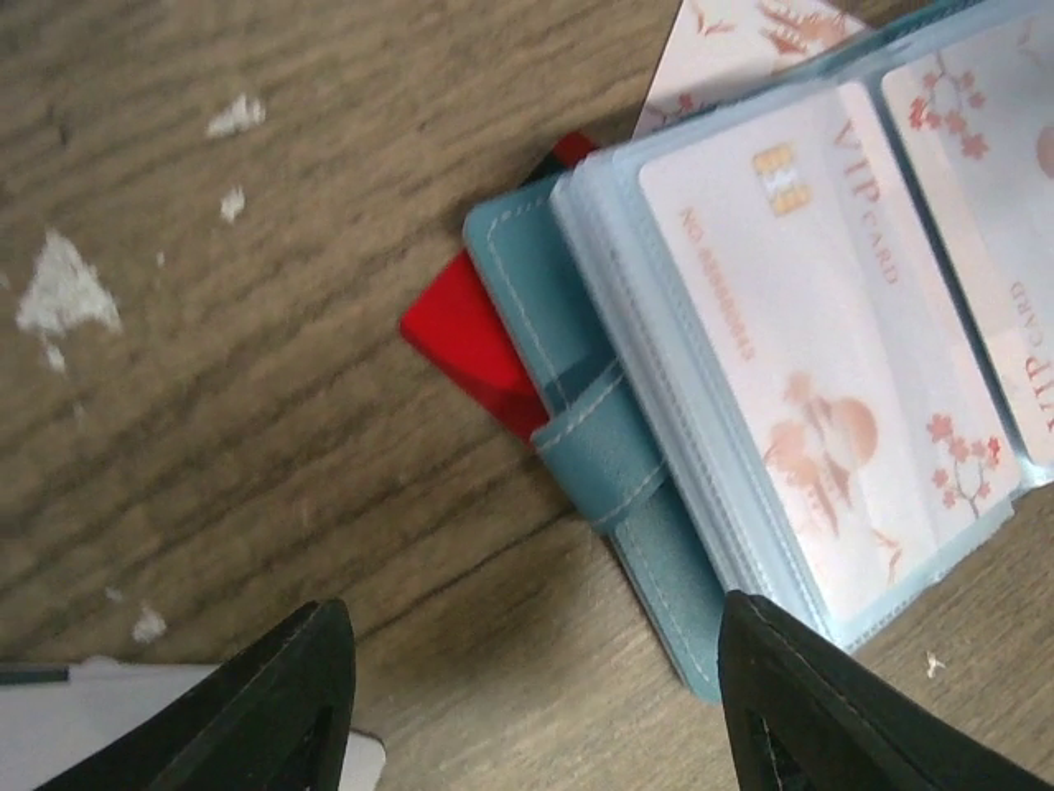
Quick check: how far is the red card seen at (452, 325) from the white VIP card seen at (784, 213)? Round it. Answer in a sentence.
The distance of the red card seen at (452, 325) from the white VIP card seen at (784, 213) is about 0.06 meters.
